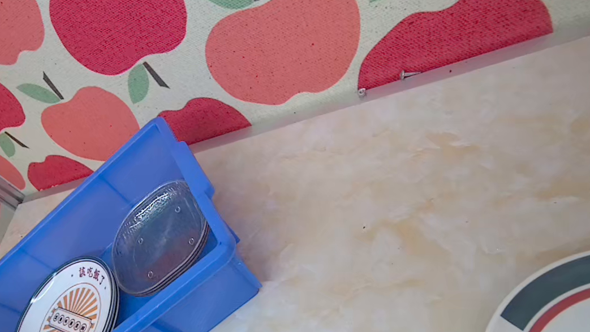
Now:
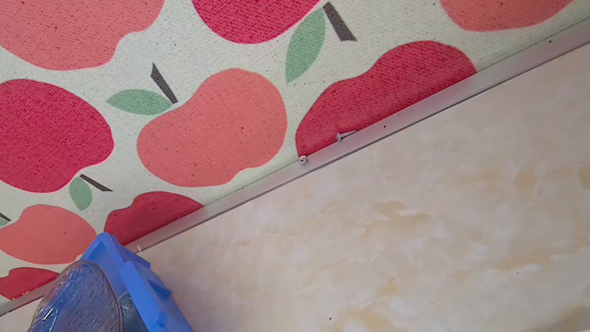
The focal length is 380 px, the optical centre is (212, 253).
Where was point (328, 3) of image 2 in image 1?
out of view
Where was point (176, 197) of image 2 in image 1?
[228, 109]
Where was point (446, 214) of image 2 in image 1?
[496, 148]
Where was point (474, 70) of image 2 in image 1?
[550, 30]
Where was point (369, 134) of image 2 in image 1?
[434, 76]
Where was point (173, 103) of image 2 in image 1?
[255, 0]
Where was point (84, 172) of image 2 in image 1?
[147, 60]
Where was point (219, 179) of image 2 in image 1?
[275, 98]
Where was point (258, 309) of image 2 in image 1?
[293, 214]
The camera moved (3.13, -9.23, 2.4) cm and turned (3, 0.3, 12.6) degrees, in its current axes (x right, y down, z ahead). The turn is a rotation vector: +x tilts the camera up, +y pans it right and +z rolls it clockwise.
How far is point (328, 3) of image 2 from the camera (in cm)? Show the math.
Same point in image 1: out of view, so can't triangulate
Estimated depth ~ 32.5 cm
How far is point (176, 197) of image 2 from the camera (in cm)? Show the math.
Same point in image 1: (228, 109)
Lens distortion: small, but non-square pixels can throw off triangulation
Estimated depth ~ 53.3 cm
